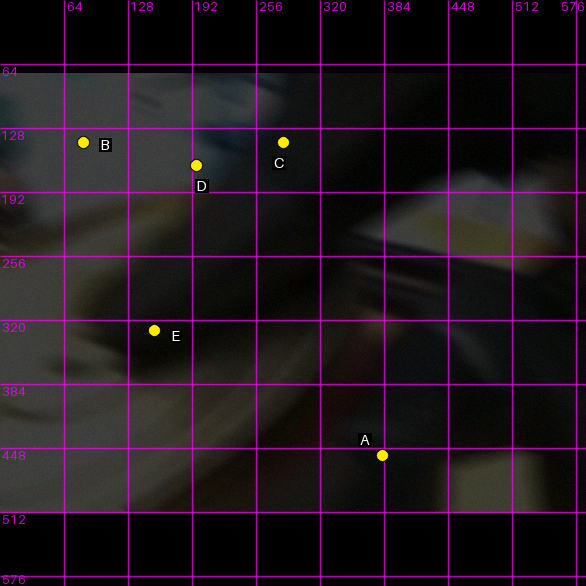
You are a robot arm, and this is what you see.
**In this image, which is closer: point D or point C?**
Point C

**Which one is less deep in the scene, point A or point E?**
Point A

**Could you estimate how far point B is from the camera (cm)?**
~261.6 centimeters

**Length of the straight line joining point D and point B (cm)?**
~40.9 centimeters

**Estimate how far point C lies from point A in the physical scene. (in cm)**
~5.7 centimeters

